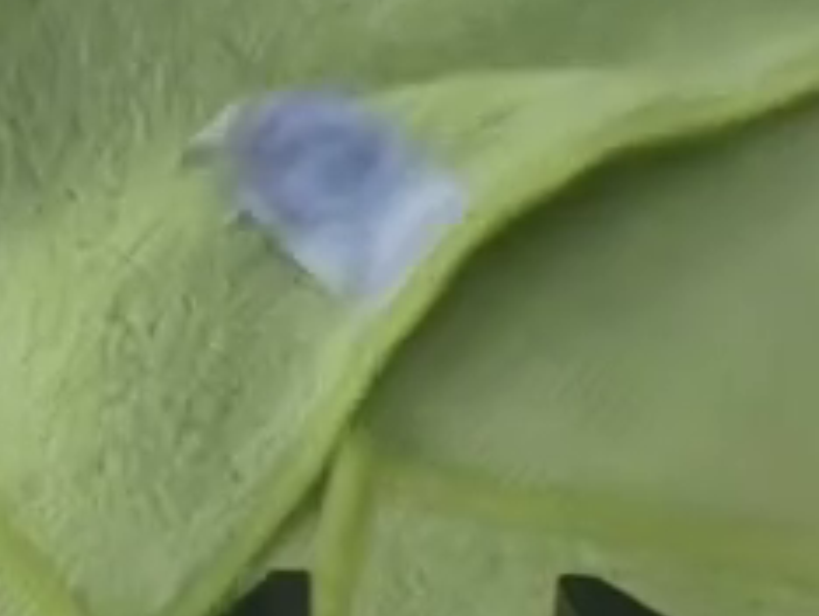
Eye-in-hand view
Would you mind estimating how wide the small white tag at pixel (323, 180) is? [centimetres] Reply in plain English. The breadth of the small white tag at pixel (323, 180) is about 2.2 centimeters.
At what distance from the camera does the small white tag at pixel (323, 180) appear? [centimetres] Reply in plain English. The z-distance from the camera to the small white tag at pixel (323, 180) is 15.0 centimeters.
